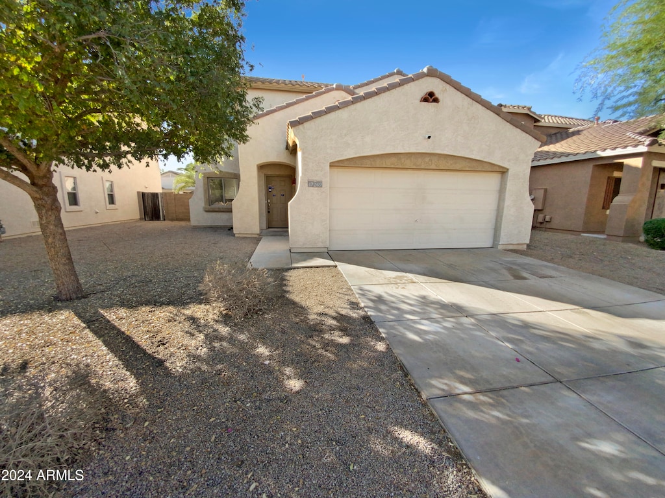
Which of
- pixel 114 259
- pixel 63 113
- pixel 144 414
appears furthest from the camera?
pixel 114 259

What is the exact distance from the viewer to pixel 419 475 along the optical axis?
193 centimetres

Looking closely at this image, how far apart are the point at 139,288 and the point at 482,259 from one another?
27.6ft

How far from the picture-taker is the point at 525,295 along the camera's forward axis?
17.4 ft

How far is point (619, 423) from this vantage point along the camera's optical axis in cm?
238

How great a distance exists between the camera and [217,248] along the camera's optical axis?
9.12 metres

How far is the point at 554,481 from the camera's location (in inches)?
73.8

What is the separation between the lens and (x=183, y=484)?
1.83 m

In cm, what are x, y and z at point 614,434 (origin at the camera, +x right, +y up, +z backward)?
(228, -151, -226)

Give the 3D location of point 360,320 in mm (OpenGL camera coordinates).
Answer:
(412, -1062, -4172)

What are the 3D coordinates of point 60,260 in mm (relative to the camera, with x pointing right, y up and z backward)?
(-4418, -195, -4543)

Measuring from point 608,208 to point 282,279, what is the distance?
14.5m

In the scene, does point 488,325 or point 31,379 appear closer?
point 31,379

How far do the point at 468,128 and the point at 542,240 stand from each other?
5810 mm

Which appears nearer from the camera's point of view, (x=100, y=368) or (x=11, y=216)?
(x=100, y=368)

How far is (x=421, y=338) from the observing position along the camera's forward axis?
3.65 metres

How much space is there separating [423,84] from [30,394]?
9146 millimetres

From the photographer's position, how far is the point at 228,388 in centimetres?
272

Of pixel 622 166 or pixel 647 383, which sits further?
pixel 622 166

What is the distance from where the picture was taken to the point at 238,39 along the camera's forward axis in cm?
461

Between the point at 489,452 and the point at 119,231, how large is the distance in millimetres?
15788

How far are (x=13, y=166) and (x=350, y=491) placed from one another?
6.05 metres

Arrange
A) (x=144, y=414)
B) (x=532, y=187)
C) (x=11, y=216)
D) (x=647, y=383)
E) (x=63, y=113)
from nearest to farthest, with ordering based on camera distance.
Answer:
(x=144, y=414) < (x=647, y=383) < (x=63, y=113) < (x=11, y=216) < (x=532, y=187)
